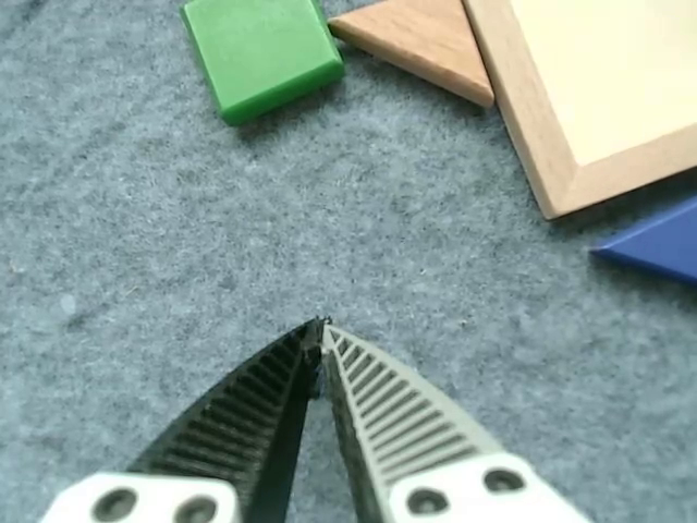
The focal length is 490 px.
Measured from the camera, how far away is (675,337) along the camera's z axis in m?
0.124

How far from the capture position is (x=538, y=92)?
0.124 m

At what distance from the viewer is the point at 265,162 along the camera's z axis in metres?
0.139

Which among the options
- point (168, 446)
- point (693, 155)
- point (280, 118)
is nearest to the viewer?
point (168, 446)

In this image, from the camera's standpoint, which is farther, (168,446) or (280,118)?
(280,118)

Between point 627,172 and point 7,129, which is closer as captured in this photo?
point 627,172

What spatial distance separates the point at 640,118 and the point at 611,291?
0.145 feet

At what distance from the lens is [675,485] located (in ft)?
0.401

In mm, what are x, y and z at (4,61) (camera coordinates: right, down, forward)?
(-105, -61, 150)

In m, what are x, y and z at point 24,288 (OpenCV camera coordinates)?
(-0.095, 0.008, 0.144)

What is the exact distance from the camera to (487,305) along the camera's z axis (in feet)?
0.426

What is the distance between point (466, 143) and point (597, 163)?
0.106 feet

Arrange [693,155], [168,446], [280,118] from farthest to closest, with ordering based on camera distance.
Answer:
[280,118] > [693,155] > [168,446]

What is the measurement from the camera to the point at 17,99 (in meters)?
0.148

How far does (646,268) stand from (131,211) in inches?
5.39

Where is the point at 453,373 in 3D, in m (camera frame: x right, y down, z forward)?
(0.028, 0.030, 0.130)

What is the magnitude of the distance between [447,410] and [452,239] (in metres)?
0.053

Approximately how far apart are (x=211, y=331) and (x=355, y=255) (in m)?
0.046

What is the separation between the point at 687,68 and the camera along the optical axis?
12.4cm

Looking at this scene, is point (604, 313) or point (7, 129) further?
point (7, 129)

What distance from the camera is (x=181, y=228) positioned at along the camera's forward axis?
0.140m

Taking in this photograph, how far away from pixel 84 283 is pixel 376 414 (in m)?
0.098

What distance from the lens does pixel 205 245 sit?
0.139m
